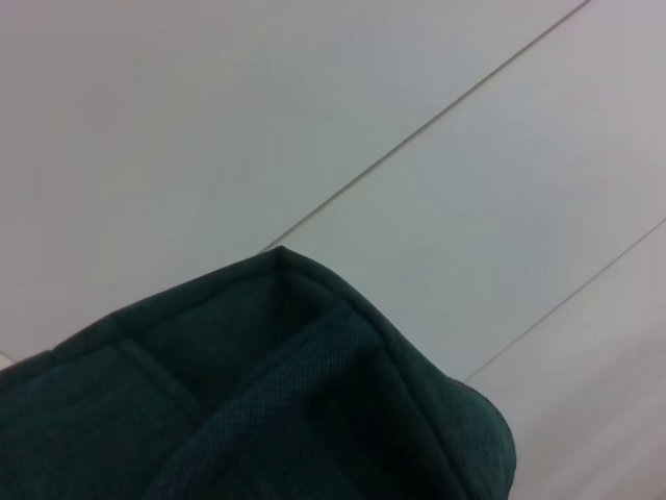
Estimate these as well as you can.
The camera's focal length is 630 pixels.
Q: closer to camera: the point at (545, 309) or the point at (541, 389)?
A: the point at (545, 309)
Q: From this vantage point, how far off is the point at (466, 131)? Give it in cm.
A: approx. 52.8 centimetres
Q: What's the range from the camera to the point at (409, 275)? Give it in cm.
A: approx. 59.9 centimetres
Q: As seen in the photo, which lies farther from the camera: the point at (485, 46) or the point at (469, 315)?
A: the point at (469, 315)
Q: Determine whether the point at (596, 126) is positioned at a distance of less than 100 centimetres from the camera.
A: yes
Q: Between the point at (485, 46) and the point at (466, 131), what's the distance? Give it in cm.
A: approx. 7.1 centimetres
